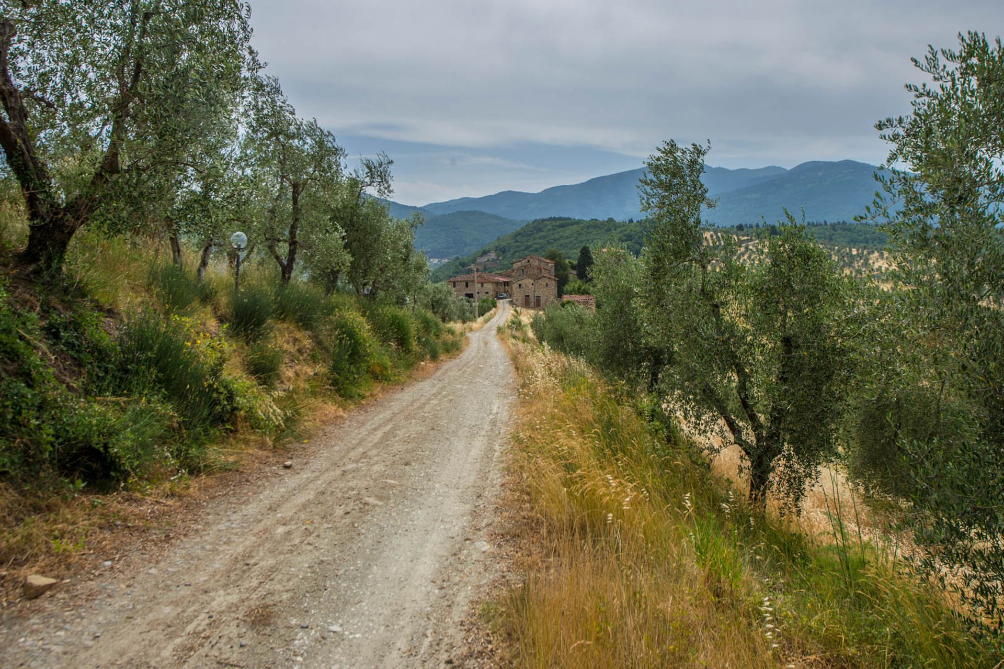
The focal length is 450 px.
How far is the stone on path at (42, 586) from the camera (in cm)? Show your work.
Endpoints: (24, 596), (56, 579)
Real span ≈ 27.0 cm
Apparent span = √((56 - 24)² + (596 - 579)²) = 36 px
Depth = focal length · real span / apparent span = 450 · 27.0 / 36 = 337.5 cm
